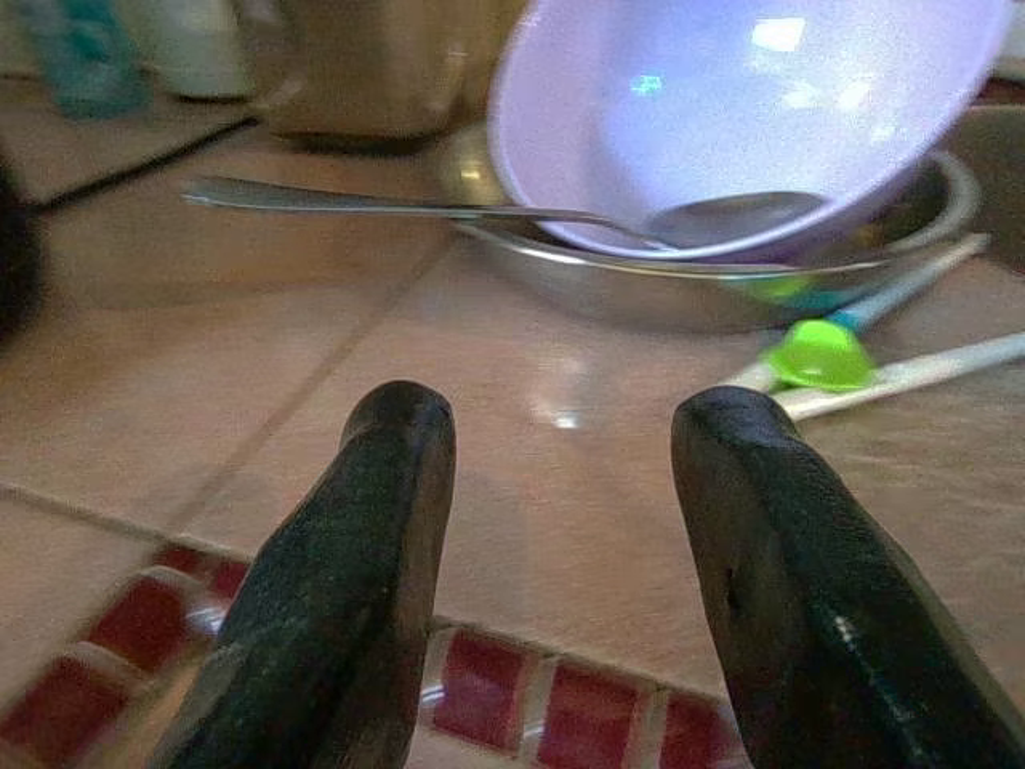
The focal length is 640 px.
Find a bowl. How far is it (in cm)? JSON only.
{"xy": [638, 108], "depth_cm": 24.9}
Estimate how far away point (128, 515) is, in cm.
14.6
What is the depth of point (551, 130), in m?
0.23
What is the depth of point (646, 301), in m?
0.18
